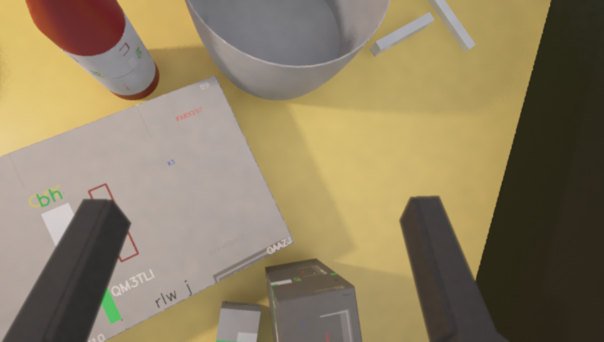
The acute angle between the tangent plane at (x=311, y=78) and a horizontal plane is 87°.
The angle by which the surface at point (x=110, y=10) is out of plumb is 20°.
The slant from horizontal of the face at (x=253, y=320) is 0°.
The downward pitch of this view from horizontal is 78°.
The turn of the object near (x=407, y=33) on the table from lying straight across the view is 32°.
